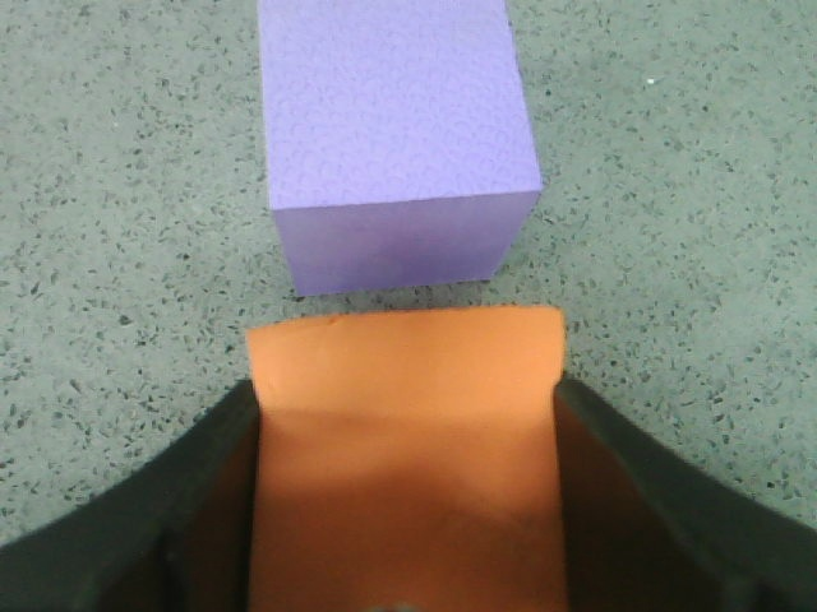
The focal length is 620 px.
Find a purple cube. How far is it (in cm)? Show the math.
Pixel: (404, 166)
Edges: (267, 148), (530, 131)
Apparent size = sqrt((530 - 267)**2 + (148 - 131)**2) = 264 px
True size ~ 5.9 cm
Distance = focal length * true size / apparent size = 620 * 5.9 / 264 = 13.9 cm
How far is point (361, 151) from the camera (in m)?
0.139
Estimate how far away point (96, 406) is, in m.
0.173
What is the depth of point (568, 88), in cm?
22.1
